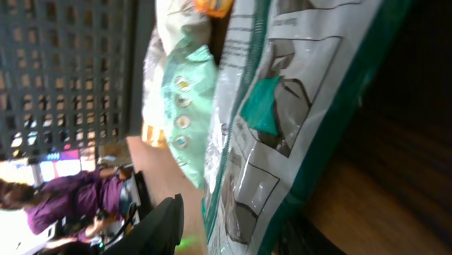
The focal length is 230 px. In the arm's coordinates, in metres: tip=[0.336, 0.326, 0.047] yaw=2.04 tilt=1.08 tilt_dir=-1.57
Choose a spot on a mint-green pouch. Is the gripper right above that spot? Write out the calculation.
Mint-green pouch: at (188, 82)
Spot straight below the gripper: (312, 191)
Offset right in the image ≈ -0.091 m
Offset up in the image ≈ 0.068 m
Image right, in the arm's axes = (cos(yaw), sin(yaw)) = (cos(2.04), sin(2.04)) = (-0.452, 0.892)
Image up, in the arm's axes = (-sin(yaw), cos(yaw)) = (-0.892, -0.452)
Move = offset right × image right + offset up × image up = -0.091 × (-0.452, 0.892) + 0.068 × (-0.892, -0.452) = (-0.020, -0.112) m
Goal = tip + move = (0.336, 0.326) + (-0.020, -0.112) = (0.316, 0.214) m
Length of the move = √((-0.020)² + (-0.112)²) = 0.114 m
Lined up (within 0.02 m)? 0.114 ≥ 0.02, so no
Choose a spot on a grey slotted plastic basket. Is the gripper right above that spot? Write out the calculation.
Grey slotted plastic basket: at (66, 38)
Spot straight below the gripper: (312, 191)
Offset right in the image ≈ -0.355 m
Offset up in the image ≈ 0.167 m
Image right, in the arm's axes = (cos(yaw), sin(yaw)) = (cos(2.04), sin(2.04)) = (-0.452, 0.892)
Image up, in the arm's axes = (-sin(yaw), cos(yaw)) = (-0.892, -0.452)
Move = offset right × image right + offset up × image up = -0.355 × (-0.452, 0.892) + 0.167 × (-0.892, -0.452) = (0.011, -0.392) m
Goal = tip + move = (0.336, 0.326) + (0.011, -0.392) = (0.347, -0.066) m
Length of the move = √(0.011² + (-0.392)²) = 0.392 m
Lined up (within 0.02 m)? 0.392 ≥ 0.02, so no
